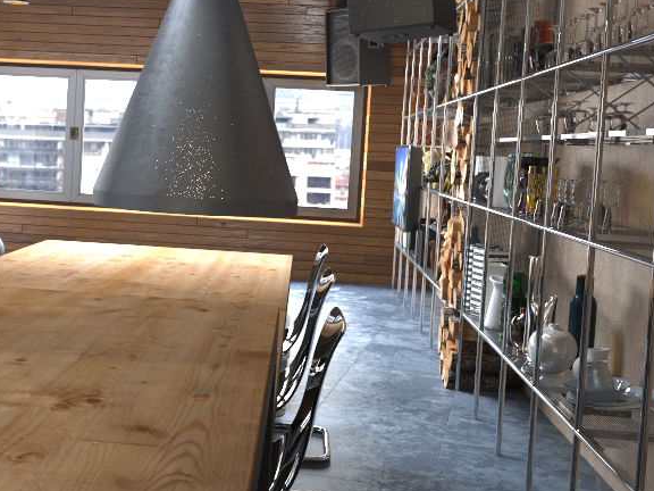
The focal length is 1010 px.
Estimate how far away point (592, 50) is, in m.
3.854
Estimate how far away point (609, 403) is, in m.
3.278
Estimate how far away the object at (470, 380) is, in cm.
536.4
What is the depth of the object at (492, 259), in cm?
532.2
